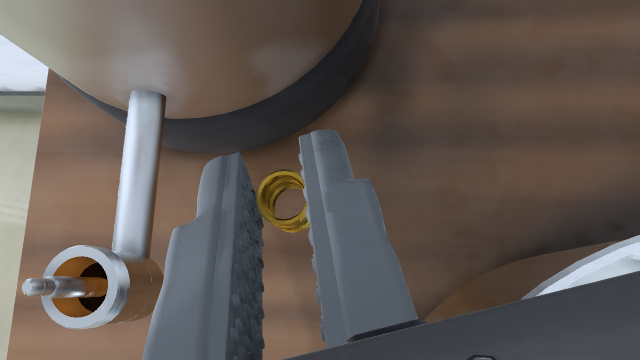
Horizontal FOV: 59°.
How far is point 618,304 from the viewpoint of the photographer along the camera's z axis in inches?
2.40

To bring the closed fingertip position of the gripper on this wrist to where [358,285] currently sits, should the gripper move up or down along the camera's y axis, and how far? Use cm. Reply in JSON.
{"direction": "down", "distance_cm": 1.8}

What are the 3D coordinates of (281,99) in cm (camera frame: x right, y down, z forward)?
(-2.0, -4.2, 29.5)

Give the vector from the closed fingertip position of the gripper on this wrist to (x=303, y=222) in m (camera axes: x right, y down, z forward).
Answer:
(0.006, 0.013, 0.000)

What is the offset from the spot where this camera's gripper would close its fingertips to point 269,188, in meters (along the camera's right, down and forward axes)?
(-0.003, 0.004, 0.004)

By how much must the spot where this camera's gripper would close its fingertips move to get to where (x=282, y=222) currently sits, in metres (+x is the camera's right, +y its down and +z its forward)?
(0.001, 0.012, -0.005)

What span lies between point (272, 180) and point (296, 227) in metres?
0.01

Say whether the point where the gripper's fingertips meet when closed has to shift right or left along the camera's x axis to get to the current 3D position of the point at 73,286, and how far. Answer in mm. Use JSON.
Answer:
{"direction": "left", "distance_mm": 72}

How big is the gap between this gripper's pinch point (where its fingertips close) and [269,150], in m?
0.20

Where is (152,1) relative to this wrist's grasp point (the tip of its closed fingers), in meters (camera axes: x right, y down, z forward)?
(-0.042, -0.055, 0.028)

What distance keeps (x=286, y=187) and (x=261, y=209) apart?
0.068 ft

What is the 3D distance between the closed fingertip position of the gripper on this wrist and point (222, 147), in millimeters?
196

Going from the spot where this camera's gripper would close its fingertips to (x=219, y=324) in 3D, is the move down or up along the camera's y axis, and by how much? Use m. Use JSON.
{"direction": "down", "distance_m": 0.025}

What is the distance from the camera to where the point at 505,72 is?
0.35 metres

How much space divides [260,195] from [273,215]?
15 millimetres

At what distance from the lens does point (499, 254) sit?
330 mm

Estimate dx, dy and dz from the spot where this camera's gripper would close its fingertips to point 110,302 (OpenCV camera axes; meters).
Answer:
(-0.063, 0.045, 0.049)

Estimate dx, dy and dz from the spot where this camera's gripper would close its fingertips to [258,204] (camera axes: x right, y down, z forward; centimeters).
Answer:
(-0.5, 0.8, -0.4)

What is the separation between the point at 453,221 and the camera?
0.34 meters

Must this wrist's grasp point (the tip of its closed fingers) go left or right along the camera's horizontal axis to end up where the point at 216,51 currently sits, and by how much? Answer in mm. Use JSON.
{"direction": "left", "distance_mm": 30}
